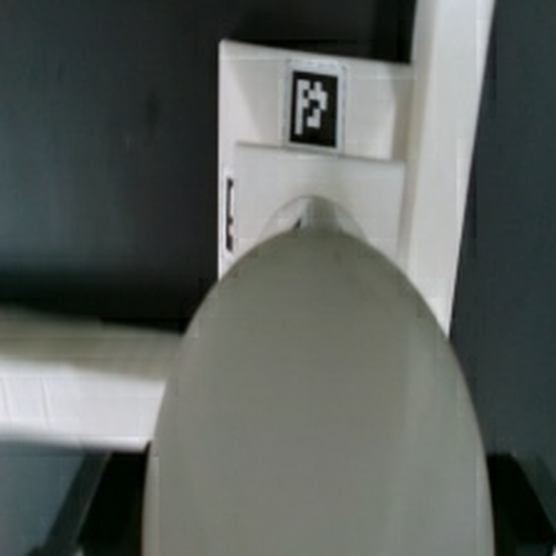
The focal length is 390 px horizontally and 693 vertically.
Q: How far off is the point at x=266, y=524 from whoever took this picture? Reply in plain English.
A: From the lens, the point at x=266, y=524 is about 63 millimetres away.
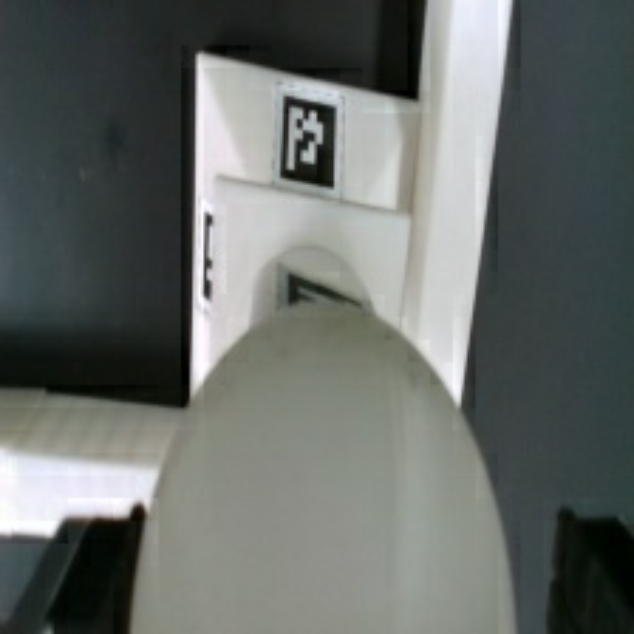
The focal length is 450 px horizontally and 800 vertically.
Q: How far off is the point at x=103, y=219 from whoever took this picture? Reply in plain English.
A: From the lens, the point at x=103, y=219 is about 183 millimetres away.
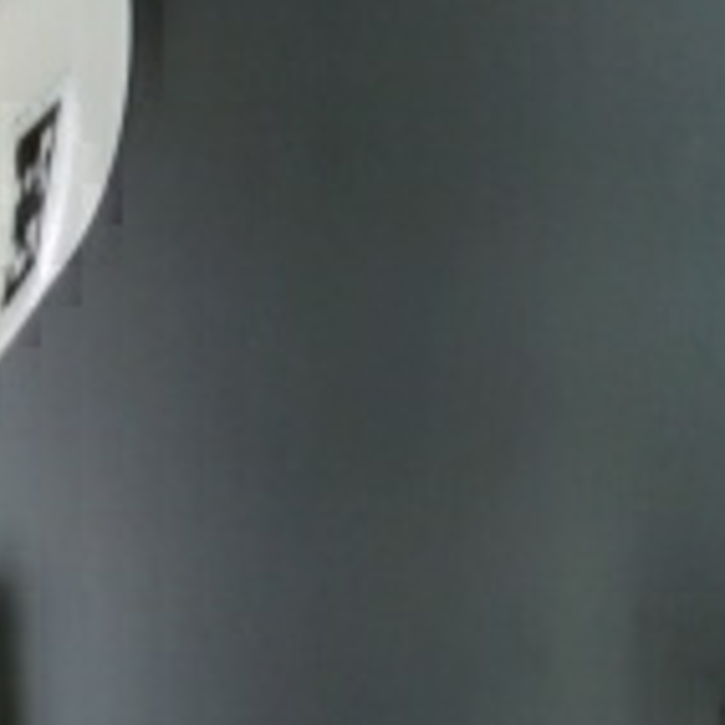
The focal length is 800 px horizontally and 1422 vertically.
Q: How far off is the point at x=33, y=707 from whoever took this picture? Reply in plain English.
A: From the lens, the point at x=33, y=707 is about 220 millimetres away.
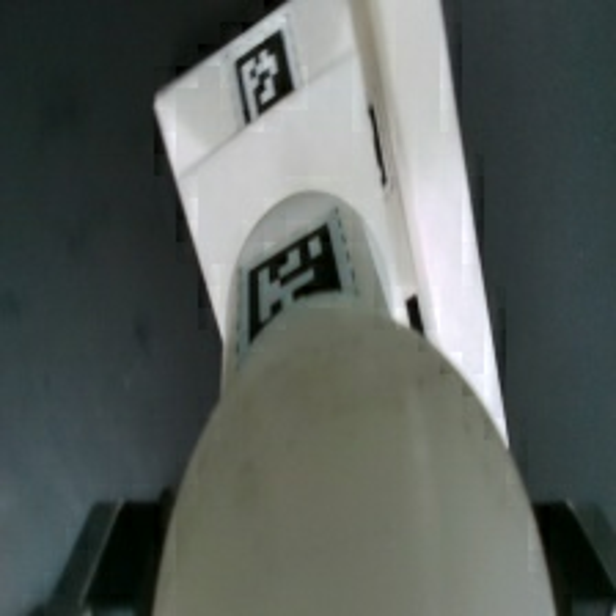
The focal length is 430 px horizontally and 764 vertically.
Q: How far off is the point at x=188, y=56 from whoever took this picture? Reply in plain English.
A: From the lens, the point at x=188, y=56 is about 181 millimetres away.
